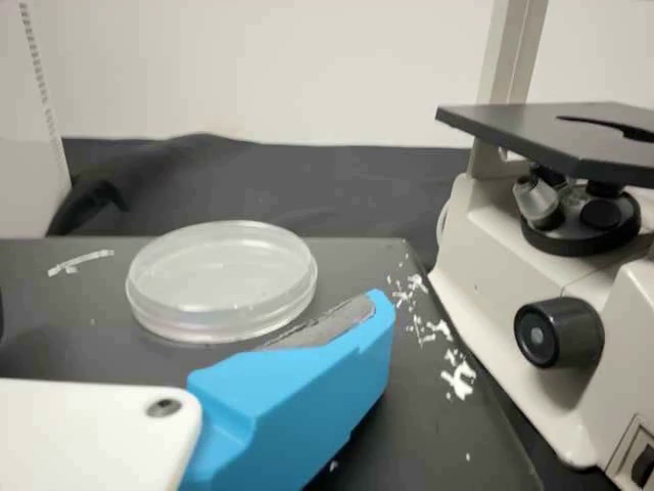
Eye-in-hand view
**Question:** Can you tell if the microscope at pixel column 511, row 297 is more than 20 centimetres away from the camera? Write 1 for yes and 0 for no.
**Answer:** 1

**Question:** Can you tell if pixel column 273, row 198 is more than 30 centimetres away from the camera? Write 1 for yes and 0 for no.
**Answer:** 1

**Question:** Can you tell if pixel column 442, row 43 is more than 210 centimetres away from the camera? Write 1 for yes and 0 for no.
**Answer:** 0

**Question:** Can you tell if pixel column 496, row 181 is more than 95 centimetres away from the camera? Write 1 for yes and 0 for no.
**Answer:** 0

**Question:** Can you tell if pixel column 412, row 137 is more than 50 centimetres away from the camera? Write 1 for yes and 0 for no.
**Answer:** 1

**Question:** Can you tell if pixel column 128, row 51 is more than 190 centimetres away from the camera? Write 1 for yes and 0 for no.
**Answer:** 0

